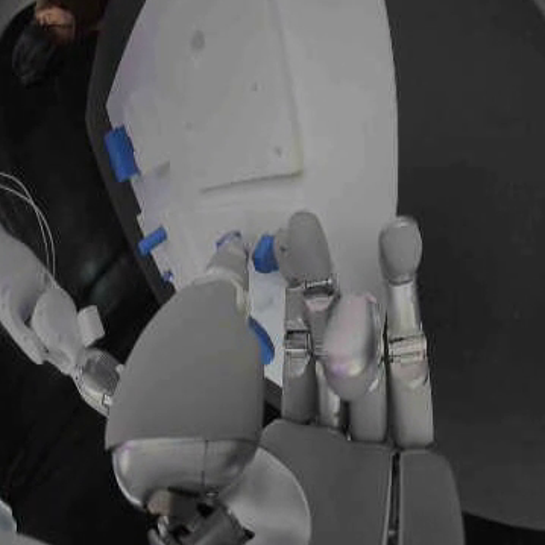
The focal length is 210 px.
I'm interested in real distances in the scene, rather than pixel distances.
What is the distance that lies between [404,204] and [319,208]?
0.047m

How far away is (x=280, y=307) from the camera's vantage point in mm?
181

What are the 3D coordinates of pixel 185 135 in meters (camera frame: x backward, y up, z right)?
(-0.152, 0.091, -0.071)

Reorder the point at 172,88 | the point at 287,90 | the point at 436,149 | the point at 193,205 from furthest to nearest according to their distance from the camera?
the point at 193,205 > the point at 172,88 > the point at 287,90 > the point at 436,149

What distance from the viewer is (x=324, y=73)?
0.082m

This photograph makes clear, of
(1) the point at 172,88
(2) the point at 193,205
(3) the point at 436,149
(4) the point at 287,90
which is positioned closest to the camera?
(3) the point at 436,149

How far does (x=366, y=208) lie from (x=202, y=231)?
0.160m

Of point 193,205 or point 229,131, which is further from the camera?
point 193,205

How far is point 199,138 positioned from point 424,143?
5.74 inches

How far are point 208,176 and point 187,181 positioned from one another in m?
0.042

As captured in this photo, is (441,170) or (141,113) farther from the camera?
(141,113)

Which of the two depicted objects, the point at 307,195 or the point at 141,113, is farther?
the point at 141,113

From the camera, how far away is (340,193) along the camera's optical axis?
105 millimetres

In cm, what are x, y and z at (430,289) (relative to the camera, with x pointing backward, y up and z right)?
(-9.3, -0.5, 8.6)

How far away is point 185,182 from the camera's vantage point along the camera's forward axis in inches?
7.41

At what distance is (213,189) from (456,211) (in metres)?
0.167

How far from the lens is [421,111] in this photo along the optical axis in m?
0.065

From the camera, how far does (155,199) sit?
25.1 centimetres

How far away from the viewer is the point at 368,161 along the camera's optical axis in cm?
8.9

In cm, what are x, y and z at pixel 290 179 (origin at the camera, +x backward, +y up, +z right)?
(-12.2, 4.5, 1.1)

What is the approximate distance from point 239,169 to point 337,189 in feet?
0.218

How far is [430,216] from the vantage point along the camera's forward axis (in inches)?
3.18

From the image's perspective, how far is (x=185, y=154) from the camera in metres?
0.163
